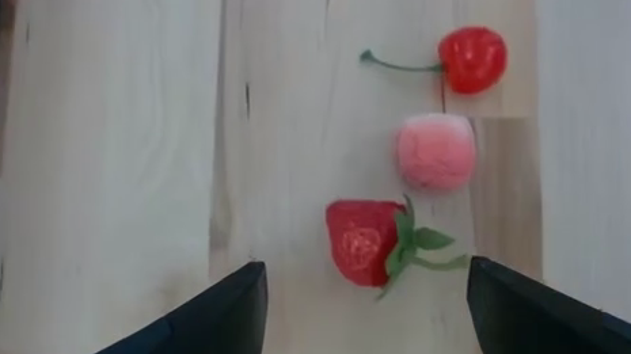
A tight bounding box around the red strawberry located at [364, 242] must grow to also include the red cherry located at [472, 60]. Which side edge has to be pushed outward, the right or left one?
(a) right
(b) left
a

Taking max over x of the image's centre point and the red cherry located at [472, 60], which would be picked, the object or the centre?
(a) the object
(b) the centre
a

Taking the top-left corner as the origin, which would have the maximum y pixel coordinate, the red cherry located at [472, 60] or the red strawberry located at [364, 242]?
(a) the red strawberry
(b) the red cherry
a

